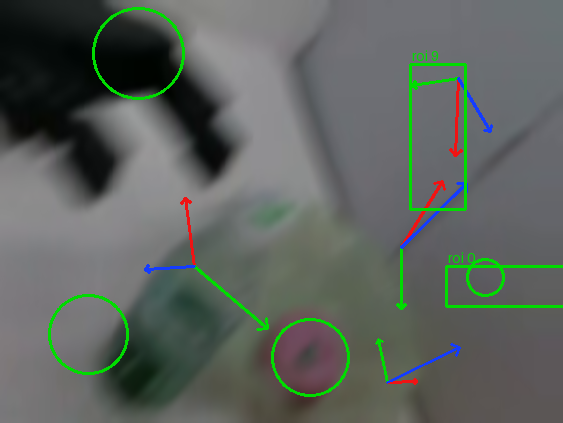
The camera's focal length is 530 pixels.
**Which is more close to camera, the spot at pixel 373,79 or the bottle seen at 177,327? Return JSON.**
{"result": "bottle seen at 177,327"}

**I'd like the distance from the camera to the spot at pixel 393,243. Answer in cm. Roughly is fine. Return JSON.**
{"result_cm": 58}

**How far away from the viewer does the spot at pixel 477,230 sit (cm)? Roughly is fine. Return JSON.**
{"result_cm": 50}

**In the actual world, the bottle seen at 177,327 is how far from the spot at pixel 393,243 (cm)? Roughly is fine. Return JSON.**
{"result_cm": 34}

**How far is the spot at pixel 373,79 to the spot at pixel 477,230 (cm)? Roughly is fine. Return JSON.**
{"result_cm": 27}

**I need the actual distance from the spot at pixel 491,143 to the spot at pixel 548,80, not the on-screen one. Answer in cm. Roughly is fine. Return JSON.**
{"result_cm": 7}

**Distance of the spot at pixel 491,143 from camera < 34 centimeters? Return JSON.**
{"result": false}

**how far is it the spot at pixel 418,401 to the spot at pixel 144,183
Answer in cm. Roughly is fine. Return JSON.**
{"result_cm": 32}

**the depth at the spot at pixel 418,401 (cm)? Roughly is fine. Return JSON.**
{"result_cm": 49}

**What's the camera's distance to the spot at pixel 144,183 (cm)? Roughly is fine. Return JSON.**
{"result_cm": 48}

